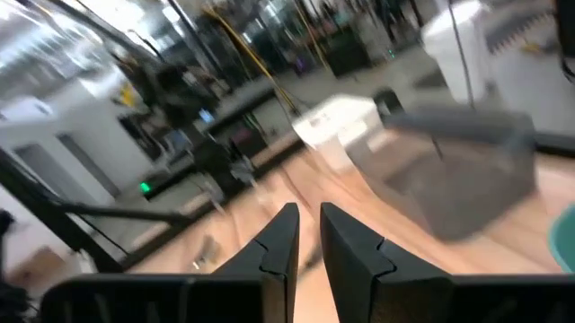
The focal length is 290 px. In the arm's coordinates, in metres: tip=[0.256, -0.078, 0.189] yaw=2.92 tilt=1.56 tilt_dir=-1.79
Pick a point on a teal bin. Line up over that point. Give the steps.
Teal bin: pixel (563, 222)
Where the gripper would land: below the picture
Offset right in the picture ≈ 0.144 m
Offset up in the picture ≈ 0.096 m
Picture right, in the arm's axes = (cos(yaw), sin(yaw)) = (cos(2.92), sin(2.92)) = (-0.976, 0.220)
Picture up, in the arm's axes = (-sin(yaw), cos(yaw)) = (-0.220, -0.976)
Move = offset right × picture right + offset up × picture up = 0.144 × (-0.976, 0.220) + 0.096 × (-0.220, -0.976) = (-0.162, -0.062) m
Target = tip + move = (0.256, -0.078) + (-0.162, -0.062) = (0.094, -0.140) m
Distance to move = √((-0.162)² + (-0.062)²) = 0.173 m
Lined up before moving (within 0.02 m)? 0.173 ≥ 0.02, so no
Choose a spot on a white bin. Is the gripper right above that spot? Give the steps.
White bin: pixel (350, 121)
Where the gripper would land: below the picture
Offset right in the picture ≈ 0.062 m
Offset up in the picture ≈ 0.429 m
Picture right, in the arm's axes = (cos(yaw), sin(yaw)) = (cos(2.92), sin(2.92)) = (-0.976, 0.220)
Picture up, in the arm's axes = (-sin(yaw), cos(yaw)) = (-0.220, -0.976)
Move = offset right × picture right + offset up × picture up = 0.062 × (-0.976, 0.220) + 0.429 × (-0.220, -0.976) = (-0.155, -0.405) m
Target = tip + move = (0.256, -0.078) + (-0.155, -0.405) = (0.101, -0.483) m
Distance to move = √((-0.155)² + (-0.405)²) = 0.434 m
Lined up (within 0.02 m)? 0.434 ≥ 0.02, so no
